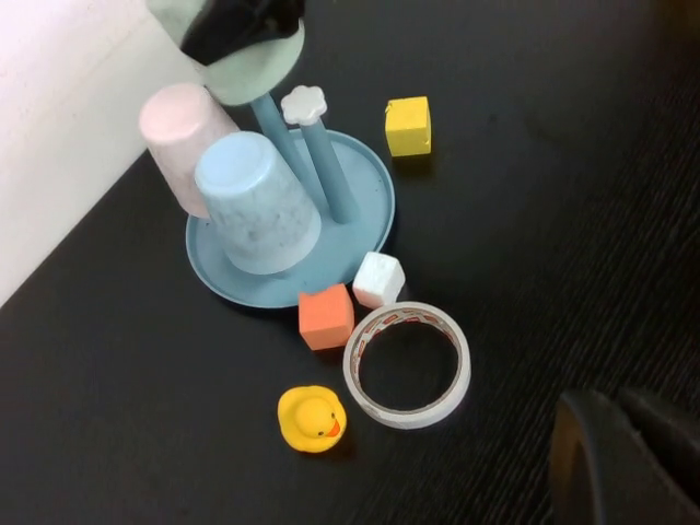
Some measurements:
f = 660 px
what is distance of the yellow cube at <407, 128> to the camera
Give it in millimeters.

Roughly 586 mm

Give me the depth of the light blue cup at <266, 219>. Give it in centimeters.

Roughly 45.1 cm

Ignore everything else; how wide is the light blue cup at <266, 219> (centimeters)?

Roughly 6.7 cm

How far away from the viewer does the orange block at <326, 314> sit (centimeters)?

Roughly 50.3 cm

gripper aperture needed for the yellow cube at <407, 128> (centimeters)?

Roughly 4.0 cm

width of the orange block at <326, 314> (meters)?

Roughly 0.042 m

